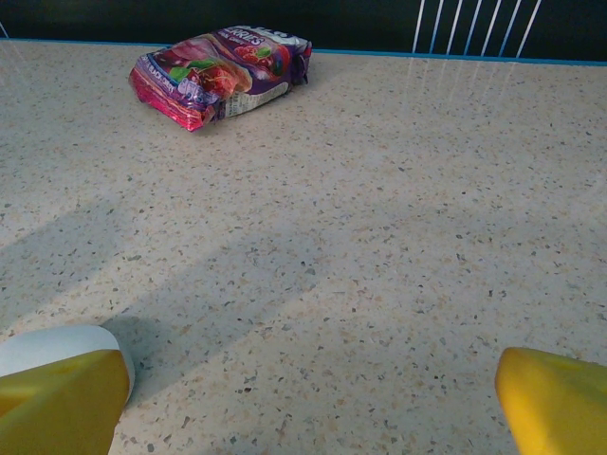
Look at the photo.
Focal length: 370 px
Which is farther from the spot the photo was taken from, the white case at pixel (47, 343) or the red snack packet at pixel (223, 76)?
red snack packet
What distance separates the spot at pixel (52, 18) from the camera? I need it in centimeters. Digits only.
44
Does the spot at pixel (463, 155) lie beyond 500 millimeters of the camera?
no
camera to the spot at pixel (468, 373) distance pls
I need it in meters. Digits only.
0.17
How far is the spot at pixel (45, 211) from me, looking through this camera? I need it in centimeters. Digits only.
24
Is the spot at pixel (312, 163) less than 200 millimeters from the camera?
no
